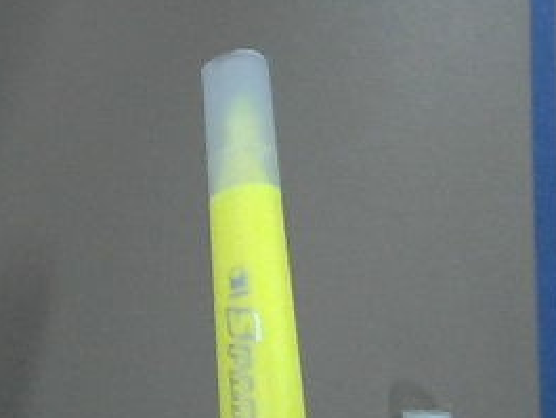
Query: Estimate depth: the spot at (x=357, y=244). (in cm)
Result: It's 28.8 cm away.
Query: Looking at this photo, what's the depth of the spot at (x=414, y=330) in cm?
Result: Close to 28.9 cm.
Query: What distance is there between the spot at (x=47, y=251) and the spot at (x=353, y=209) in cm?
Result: Approximately 8.9 cm.
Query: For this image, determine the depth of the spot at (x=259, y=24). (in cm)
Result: Roughly 28.9 cm from the viewpoint.
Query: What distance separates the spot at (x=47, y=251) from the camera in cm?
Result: It's roughly 27.4 cm from the lens.
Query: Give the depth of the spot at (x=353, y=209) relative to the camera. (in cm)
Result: Looks like 28.9 cm.
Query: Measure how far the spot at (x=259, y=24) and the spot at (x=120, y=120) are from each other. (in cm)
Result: Looks like 5.1 cm.
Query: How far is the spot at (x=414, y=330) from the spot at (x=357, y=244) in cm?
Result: My estimate is 2.9 cm.
